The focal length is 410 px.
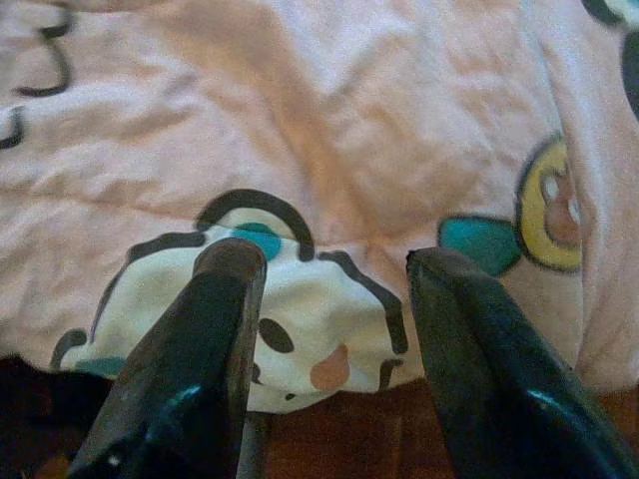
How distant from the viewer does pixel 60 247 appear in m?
0.219

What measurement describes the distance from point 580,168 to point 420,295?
0.568 ft

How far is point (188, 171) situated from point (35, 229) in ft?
0.291

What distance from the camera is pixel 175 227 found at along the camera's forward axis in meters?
0.216

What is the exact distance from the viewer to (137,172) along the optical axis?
0.695ft

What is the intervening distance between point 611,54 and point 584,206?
0.293 feet

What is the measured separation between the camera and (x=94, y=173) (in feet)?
0.690

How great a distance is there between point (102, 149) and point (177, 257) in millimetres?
69

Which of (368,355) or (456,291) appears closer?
(456,291)

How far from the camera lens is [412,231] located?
0.203 metres

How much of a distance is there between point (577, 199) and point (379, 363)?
0.141 m

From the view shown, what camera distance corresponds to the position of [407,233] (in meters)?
0.203

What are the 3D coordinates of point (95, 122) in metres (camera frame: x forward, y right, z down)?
(0.210, -0.117, -0.060)

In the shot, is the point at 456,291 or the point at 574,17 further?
the point at 574,17

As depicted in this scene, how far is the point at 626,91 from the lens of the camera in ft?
0.732

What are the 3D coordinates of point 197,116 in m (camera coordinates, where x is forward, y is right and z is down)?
(0.213, -0.064, -0.064)

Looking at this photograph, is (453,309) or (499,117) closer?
(453,309)

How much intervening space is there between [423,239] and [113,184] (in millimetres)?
165

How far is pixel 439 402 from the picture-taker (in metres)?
0.084

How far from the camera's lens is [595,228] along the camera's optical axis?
0.221 m

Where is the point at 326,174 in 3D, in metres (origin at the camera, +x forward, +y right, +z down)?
(0.210, 0.005, -0.033)
